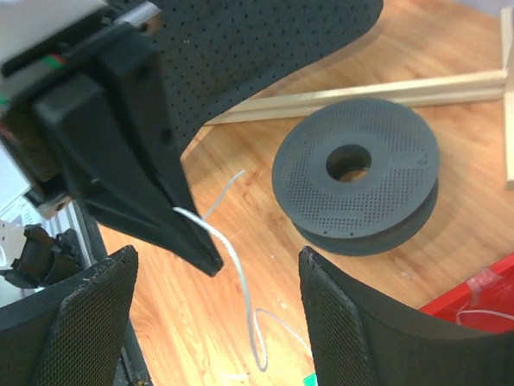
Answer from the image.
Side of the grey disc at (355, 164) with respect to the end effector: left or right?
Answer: right
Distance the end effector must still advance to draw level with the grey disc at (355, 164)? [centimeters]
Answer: 27.1 cm
